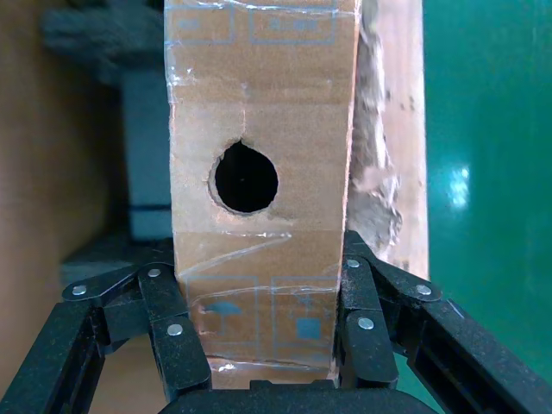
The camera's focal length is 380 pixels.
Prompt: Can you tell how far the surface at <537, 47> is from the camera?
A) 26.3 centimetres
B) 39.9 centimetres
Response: B) 39.9 centimetres

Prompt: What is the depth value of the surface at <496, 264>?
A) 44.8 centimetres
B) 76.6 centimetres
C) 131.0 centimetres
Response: A) 44.8 centimetres

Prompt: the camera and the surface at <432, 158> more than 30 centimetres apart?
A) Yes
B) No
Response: A) Yes

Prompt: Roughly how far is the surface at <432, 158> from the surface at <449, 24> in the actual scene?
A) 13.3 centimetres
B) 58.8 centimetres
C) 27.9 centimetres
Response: A) 13.3 centimetres

